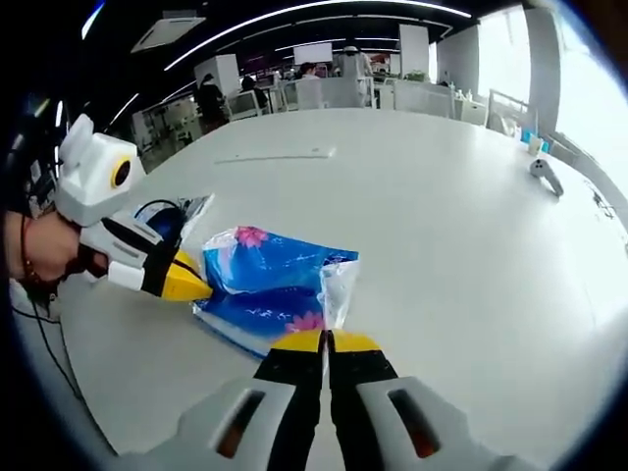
Operator: hey which is further back, the spot at pixel <427, 317> or the spot at pixel <424, 262>
Robot: spot at pixel <424, 262>
Operator: I'm trying to figure out if the tissue pack near <270, 285> or the spot at pixel <445, 249> is closer to the camera. Which?
Robot: tissue pack near <270, 285>
Operator: Tell which is farther away: the spot at pixel <333, 130> or the spot at pixel <342, 288>.
Robot: spot at pixel <333, 130>
